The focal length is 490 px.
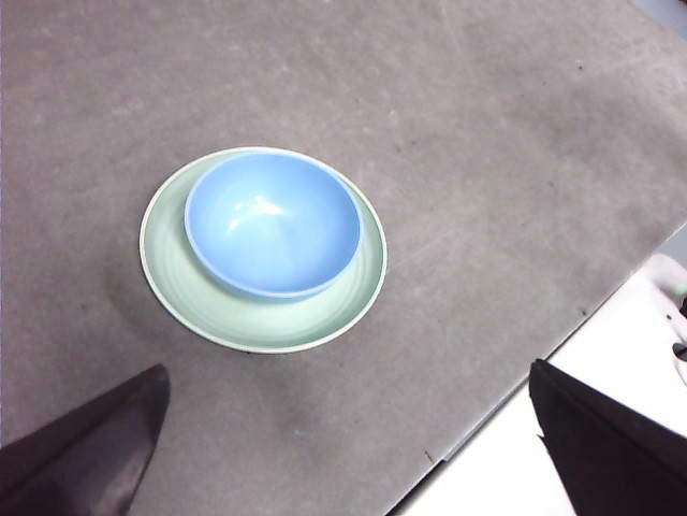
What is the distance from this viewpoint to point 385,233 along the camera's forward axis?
467 mm

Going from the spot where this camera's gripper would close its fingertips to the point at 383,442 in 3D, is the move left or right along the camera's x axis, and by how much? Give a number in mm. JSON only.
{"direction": "right", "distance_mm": 23}

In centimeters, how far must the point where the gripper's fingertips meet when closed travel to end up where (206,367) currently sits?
27.1

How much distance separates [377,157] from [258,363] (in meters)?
0.253

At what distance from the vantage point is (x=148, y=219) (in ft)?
1.286

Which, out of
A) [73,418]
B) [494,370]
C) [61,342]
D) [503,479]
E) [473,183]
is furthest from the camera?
[473,183]

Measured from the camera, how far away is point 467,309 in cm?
44.4

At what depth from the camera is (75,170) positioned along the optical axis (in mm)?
424

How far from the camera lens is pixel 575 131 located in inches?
24.42

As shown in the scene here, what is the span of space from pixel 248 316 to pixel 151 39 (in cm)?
34.4

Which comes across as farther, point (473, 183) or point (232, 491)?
point (473, 183)

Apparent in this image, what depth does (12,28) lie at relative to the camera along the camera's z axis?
19.29 inches

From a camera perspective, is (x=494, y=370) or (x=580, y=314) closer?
(x=494, y=370)

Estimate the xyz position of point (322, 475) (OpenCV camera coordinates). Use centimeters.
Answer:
(-2.0, 15.2, 34.3)

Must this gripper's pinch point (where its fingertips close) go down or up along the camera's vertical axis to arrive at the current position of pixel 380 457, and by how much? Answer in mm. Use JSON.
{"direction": "down", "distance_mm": 116}

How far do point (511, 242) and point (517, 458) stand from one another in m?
0.210

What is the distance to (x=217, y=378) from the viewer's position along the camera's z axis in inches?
14.27

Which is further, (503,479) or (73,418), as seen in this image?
(503,479)

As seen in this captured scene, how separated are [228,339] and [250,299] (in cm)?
3.6

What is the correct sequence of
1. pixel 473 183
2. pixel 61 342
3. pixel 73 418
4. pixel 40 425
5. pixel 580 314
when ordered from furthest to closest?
pixel 473 183 → pixel 580 314 → pixel 61 342 → pixel 40 425 → pixel 73 418

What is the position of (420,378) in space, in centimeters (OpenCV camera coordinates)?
(5.6, 9.8, 39.9)

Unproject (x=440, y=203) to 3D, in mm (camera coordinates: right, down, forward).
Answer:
(92, -56, 502)

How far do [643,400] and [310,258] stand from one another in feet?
1.056

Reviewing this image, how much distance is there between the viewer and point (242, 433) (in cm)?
34.6

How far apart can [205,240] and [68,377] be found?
136 mm

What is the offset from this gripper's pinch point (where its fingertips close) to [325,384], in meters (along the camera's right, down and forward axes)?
(-0.021, 0.068, 0.256)

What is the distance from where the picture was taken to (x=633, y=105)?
2.243 feet
